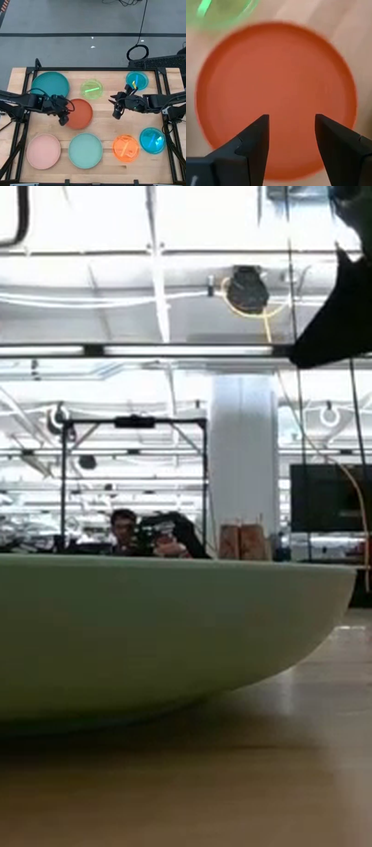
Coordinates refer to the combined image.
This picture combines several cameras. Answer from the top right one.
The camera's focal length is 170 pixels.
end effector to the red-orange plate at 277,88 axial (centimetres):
13
